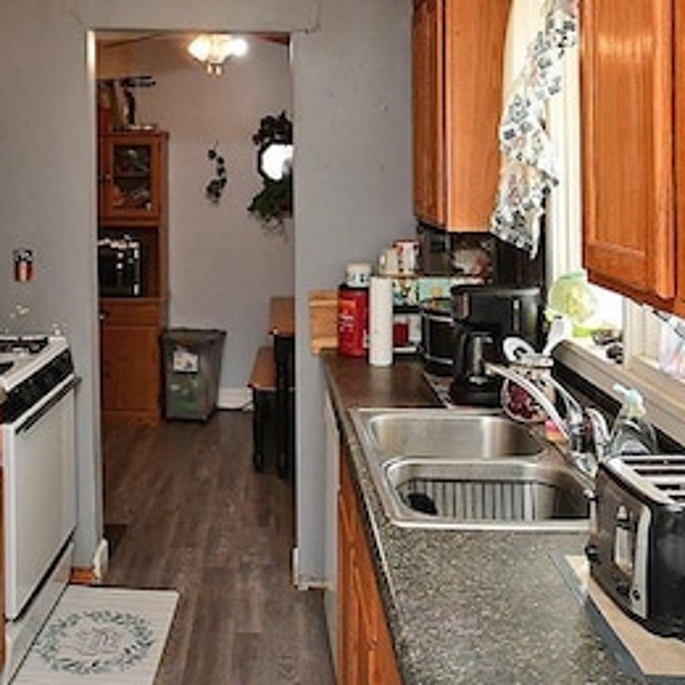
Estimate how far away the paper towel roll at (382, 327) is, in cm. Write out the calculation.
Opposite edges: (381, 275), (379, 367)
Real span: about 31.4 cm
Apparent span = sqrt((381 - 379)^2 + (367 - 275)^2) = 92 px
Focal length: about 970 px
Depth = focal length * real span / apparent span = 970 * 31.4 / 92 = 331.1 cm
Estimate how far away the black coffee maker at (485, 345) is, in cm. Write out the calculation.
Opposite edges: (495, 285), (495, 406)
Real span: about 34.7 cm
Apparent span = 406 - 285 = 121 px
Depth = focal length * real span / apparent span = 970 * 34.7 / 121 = 278.2 cm
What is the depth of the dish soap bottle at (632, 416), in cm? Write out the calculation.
Opposite edges: (632, 388), (632, 456)
Real span: about 12.4 cm
Apparent span = 456 - 388 = 68 px
Depth = focal length * real span / apparent span = 970 * 12.4 / 68 = 176.9 cm
